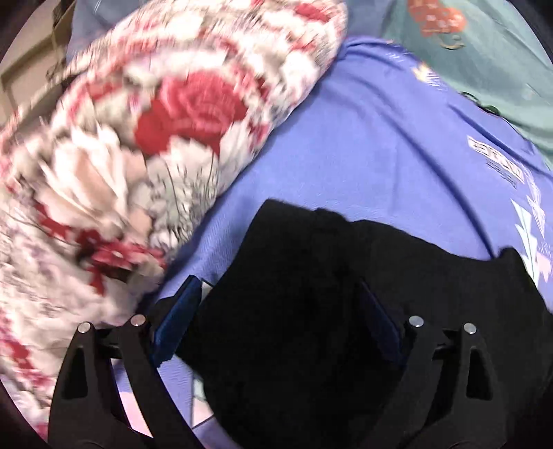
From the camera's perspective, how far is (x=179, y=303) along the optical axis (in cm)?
8.6

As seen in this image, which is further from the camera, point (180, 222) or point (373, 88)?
point (373, 88)

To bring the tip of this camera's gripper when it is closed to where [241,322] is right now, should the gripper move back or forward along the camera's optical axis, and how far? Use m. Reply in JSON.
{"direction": "back", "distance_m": 0.023}

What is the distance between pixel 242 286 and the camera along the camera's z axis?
0.387 ft

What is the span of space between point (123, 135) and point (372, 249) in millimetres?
163

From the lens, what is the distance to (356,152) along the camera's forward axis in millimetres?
214

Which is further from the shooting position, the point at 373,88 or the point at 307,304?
the point at 373,88

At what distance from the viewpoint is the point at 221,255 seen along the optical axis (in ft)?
0.48

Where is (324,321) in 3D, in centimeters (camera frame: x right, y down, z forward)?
(2.7, 5.8, 10.9)

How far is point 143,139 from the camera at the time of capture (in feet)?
0.29

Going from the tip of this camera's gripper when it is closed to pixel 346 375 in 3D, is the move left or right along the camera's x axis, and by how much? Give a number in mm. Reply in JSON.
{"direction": "right", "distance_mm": 40}

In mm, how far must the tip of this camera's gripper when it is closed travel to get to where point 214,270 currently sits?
44

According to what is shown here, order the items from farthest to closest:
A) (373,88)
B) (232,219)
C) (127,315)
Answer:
(373,88), (232,219), (127,315)

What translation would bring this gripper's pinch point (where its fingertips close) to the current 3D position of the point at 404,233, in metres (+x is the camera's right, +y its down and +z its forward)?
(0.099, -0.024, 0.012)

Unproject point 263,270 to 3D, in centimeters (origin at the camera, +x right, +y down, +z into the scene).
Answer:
(-0.8, 2.9, 12.1)

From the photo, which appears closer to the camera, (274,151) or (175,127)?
(175,127)

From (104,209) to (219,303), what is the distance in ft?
0.27

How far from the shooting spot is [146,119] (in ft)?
0.30

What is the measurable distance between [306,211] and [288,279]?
0.149 feet

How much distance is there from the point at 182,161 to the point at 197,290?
0.236 feet

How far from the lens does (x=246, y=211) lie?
0.546 ft

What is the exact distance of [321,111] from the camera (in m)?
0.26

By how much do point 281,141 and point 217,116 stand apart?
0.11 m

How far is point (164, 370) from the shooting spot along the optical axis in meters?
0.10

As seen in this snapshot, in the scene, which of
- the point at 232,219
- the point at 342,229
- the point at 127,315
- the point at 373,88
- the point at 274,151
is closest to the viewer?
the point at 127,315

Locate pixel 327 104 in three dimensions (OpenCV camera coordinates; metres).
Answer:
(0.075, -0.168, 0.269)

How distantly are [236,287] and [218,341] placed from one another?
0.113 ft
